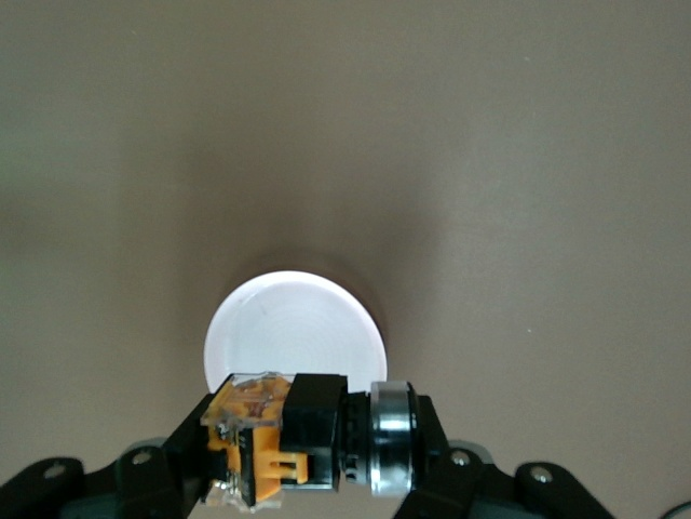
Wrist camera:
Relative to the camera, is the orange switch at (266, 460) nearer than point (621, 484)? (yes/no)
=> Yes
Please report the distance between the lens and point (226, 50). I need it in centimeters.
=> 41.0
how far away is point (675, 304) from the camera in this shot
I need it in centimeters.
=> 35.5
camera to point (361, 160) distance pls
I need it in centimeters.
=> 39.5
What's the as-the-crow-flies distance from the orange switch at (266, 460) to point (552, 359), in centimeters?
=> 33.3
